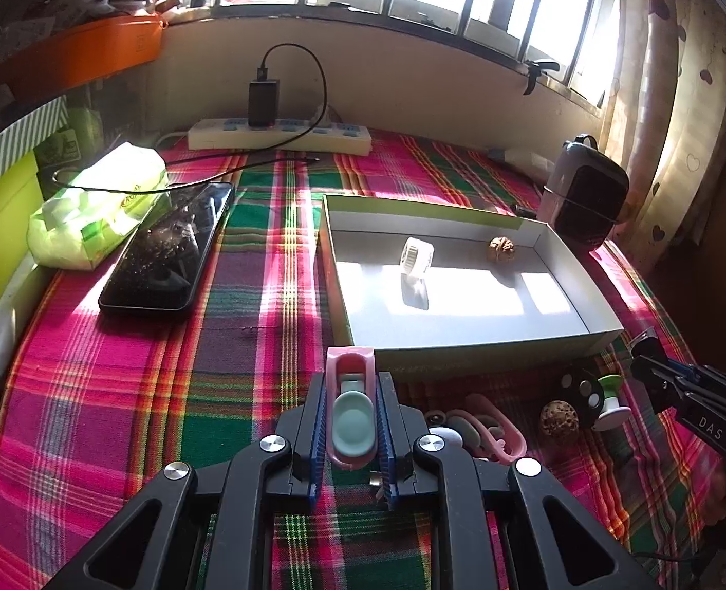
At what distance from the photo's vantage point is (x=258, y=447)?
7.2 cm

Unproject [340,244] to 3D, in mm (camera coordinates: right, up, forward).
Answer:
(-18, 40, 251)

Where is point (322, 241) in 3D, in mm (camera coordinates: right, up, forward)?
(-30, 40, 231)

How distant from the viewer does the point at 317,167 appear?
0.354 metres

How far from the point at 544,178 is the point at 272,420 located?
571 mm

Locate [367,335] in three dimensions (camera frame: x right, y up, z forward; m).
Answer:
(0.003, -0.025, 0.194)

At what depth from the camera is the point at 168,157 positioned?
33.5 cm

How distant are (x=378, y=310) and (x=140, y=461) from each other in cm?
17.2

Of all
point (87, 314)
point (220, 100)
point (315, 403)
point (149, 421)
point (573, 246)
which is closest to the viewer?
point (315, 403)

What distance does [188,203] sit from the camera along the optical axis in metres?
0.243

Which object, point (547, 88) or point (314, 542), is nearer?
point (314, 542)

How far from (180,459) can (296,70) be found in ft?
1.761

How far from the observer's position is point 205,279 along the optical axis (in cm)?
20.3

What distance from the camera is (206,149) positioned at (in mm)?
360

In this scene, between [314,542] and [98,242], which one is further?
[98,242]

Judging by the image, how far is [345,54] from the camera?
41.1 cm

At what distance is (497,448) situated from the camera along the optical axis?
13.9 cm

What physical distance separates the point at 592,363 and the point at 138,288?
1.177 feet

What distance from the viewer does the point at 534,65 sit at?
43.5cm

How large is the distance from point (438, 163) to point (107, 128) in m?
0.494

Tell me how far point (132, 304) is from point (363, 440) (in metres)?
0.167

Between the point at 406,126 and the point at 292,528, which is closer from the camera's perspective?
the point at 292,528

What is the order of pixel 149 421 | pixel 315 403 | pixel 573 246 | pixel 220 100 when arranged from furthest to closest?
pixel 220 100
pixel 573 246
pixel 149 421
pixel 315 403
